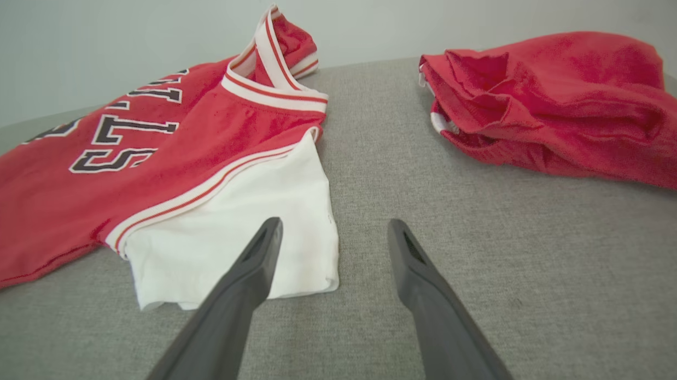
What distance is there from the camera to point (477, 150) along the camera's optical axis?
0.172m

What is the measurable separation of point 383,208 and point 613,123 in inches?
5.43

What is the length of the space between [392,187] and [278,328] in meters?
0.110

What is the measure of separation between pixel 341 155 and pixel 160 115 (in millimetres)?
173

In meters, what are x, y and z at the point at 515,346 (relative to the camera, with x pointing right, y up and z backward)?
(0.083, -0.073, -0.123)

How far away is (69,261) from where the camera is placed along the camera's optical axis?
19.2 cm

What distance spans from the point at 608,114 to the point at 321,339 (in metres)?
0.194

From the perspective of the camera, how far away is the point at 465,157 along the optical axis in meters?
0.194

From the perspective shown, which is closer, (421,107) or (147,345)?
(147,345)

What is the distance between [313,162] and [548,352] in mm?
164

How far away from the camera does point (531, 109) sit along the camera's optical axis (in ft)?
0.489

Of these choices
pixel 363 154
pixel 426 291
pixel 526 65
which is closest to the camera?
pixel 426 291

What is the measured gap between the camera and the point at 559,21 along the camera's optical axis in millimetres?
439

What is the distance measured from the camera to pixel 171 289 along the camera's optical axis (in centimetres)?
15.4

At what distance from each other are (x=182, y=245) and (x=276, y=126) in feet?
0.380

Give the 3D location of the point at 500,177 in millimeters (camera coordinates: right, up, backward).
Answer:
(108, 9, -180)

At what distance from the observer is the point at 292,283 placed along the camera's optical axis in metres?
0.151

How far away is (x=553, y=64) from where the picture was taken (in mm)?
192

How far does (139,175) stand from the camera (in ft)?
0.677

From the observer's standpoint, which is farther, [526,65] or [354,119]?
[354,119]

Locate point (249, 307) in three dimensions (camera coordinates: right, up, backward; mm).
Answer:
(-25, -34, -76)

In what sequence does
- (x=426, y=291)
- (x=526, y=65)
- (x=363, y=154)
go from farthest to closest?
(x=363, y=154), (x=526, y=65), (x=426, y=291)

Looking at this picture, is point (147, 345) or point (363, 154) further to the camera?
point (363, 154)
